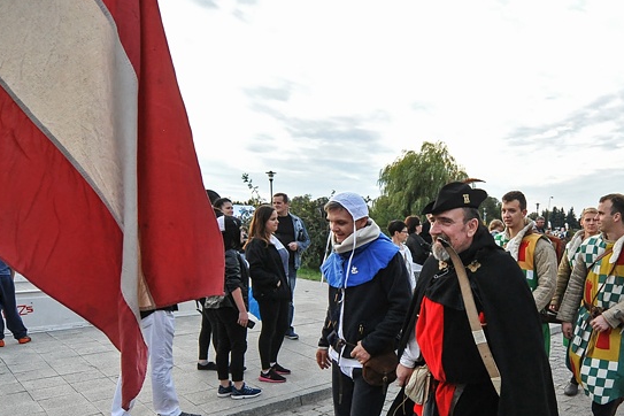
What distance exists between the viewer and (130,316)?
82.8 inches

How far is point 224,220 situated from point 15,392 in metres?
3.13

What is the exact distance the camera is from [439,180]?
32.5m

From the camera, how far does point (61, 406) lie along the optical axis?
5.33m

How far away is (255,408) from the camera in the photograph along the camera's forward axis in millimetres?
5240

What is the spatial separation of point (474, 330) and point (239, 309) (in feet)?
10.8

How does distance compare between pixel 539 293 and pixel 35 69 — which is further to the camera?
pixel 539 293

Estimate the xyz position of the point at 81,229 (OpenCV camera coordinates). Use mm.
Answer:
(-982, 98, 2159)

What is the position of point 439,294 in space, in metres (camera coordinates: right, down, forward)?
(0.76, 0.52, 2.85)

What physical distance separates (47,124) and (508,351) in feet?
8.09

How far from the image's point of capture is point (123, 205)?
2225 millimetres

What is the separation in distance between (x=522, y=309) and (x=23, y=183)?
248 centimetres

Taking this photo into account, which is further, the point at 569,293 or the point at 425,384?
the point at 569,293

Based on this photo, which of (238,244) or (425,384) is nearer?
(425,384)

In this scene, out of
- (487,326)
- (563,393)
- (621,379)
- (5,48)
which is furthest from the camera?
(563,393)

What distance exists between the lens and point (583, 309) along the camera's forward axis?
4676mm

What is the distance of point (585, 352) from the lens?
4347 millimetres

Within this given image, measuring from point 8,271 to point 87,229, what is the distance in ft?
24.4

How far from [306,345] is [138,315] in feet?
20.3

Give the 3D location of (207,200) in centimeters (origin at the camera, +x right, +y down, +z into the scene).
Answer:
(-53, -3, 258)

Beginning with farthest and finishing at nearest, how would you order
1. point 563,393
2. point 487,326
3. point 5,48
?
point 563,393 > point 487,326 > point 5,48

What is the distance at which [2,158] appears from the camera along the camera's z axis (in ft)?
6.69

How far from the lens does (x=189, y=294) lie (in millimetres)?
2363
